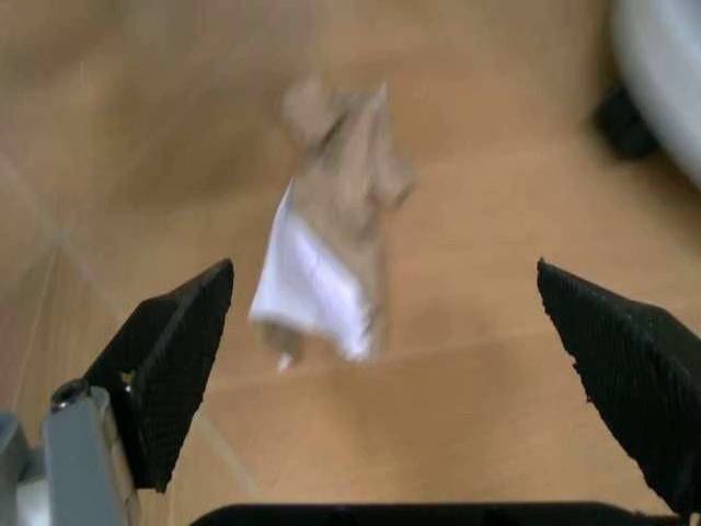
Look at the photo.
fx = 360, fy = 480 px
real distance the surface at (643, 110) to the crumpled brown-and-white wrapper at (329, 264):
11 inches
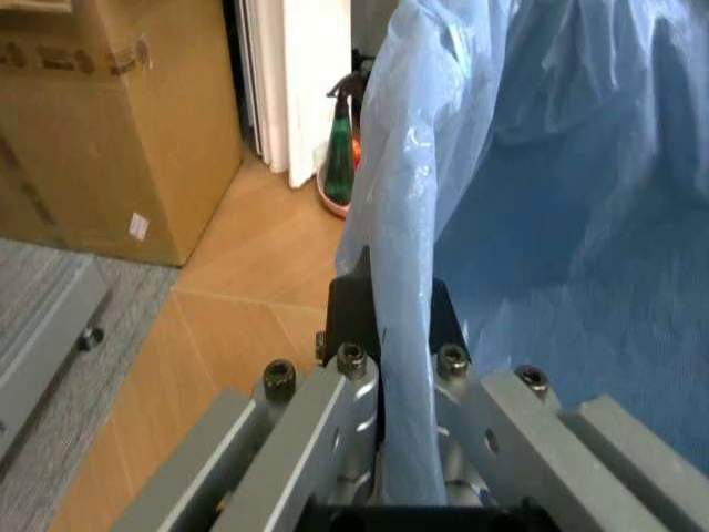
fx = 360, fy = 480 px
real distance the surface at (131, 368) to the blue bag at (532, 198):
25 inches
